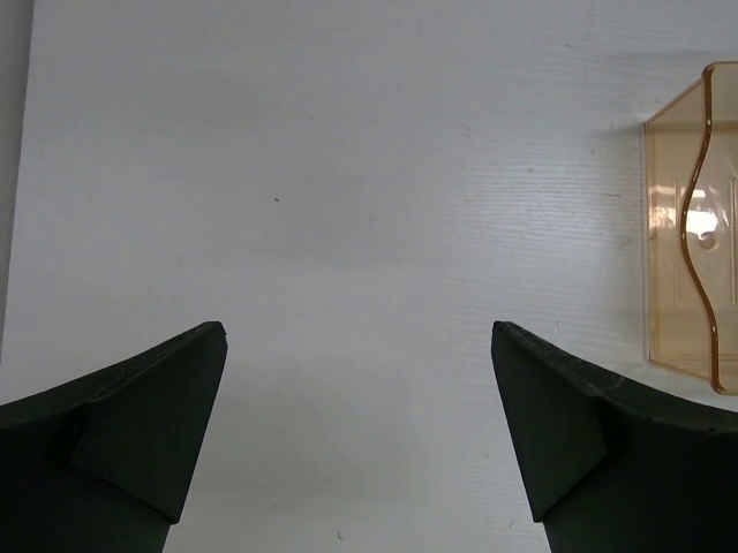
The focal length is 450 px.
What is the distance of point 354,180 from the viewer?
0.290 m

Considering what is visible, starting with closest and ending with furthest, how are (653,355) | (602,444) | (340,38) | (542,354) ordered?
(602,444)
(542,354)
(653,355)
(340,38)

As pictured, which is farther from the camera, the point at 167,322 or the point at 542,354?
the point at 167,322

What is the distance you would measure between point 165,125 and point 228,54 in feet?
0.208

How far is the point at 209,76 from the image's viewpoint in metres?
0.300

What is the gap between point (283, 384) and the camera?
11.41 inches

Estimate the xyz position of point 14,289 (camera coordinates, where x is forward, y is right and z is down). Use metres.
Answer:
(0.305, -0.245, 0.005)

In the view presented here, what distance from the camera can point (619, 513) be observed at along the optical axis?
0.074 meters

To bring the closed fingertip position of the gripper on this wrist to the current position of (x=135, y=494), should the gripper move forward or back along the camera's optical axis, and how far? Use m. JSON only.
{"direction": "back", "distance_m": 0.053}

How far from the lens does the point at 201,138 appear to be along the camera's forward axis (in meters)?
0.299

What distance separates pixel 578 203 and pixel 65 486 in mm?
285

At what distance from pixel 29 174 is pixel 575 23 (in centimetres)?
37.7

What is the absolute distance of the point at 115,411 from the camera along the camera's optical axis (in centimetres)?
9.0

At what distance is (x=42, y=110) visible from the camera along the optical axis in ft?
1.009

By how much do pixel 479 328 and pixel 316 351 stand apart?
104mm

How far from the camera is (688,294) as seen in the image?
27.3 cm

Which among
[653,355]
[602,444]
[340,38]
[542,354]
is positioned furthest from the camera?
[340,38]

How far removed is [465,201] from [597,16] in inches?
5.68

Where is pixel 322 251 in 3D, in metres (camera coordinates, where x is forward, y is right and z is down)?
(0.291, -0.032, -0.020)

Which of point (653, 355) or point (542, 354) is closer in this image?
point (542, 354)

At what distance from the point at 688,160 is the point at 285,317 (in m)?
0.270

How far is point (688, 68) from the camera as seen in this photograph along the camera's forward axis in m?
0.278

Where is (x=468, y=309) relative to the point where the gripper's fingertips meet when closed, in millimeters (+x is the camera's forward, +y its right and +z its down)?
(133, 66, 0)

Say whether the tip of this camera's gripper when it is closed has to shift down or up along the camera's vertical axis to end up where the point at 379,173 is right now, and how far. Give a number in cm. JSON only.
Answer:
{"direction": "up", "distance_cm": 8.6}

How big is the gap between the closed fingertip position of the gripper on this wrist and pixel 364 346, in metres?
0.139

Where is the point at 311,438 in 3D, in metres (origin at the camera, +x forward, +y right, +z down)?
(0.287, -0.039, 0.099)
